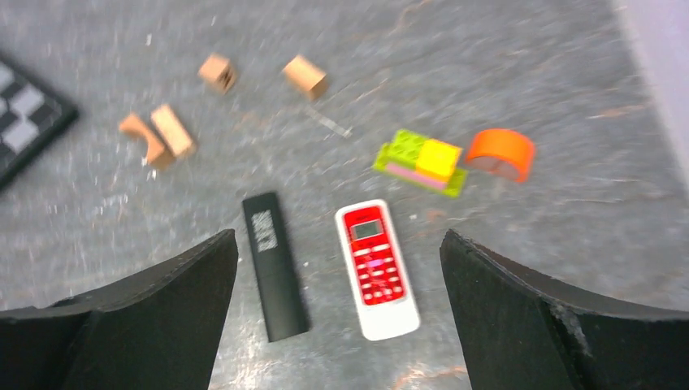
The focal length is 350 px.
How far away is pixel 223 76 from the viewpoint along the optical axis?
0.442m

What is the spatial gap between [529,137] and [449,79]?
4.61 inches

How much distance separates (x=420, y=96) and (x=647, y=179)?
0.255 meters

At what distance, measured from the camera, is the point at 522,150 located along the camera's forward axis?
1.153 feet

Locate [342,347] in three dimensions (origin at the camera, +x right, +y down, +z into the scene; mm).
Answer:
(0, 144, 333)

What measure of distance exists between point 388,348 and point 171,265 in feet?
0.899

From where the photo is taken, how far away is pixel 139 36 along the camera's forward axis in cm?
51.1

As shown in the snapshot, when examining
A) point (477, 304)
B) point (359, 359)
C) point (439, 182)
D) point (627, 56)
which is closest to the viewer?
point (477, 304)

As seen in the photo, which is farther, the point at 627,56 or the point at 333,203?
the point at 627,56

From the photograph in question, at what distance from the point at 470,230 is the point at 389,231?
0.281 feet

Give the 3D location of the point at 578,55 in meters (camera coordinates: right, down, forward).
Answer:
(0.289, -0.172, 0.426)

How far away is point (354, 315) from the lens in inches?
13.47

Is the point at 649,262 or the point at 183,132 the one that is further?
the point at 183,132

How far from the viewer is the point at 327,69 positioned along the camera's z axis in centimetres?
45.5

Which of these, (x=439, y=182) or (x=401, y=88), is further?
(x=401, y=88)

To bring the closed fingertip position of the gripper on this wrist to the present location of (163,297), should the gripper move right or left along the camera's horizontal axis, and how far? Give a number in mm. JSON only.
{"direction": "left", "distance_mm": 43}

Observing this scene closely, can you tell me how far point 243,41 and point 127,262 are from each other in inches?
12.66

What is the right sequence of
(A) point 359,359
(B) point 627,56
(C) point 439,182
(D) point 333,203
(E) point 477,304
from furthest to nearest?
(B) point 627,56 → (D) point 333,203 → (C) point 439,182 → (A) point 359,359 → (E) point 477,304

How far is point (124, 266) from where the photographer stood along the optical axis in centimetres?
38.4

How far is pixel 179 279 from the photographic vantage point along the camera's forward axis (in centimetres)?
9.5

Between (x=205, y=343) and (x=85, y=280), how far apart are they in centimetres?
36.3

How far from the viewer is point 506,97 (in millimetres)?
414

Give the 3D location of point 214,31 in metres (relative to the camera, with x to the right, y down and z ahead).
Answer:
(-0.183, -0.236, 0.500)

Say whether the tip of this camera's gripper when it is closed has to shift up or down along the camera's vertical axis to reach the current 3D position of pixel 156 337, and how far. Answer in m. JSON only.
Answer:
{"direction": "down", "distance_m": 0.017}

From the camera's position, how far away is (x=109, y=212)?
1.346 feet

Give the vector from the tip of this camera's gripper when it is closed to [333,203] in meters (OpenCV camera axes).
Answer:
(-0.008, -0.009, 0.237)

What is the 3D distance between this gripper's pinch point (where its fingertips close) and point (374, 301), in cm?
20.0
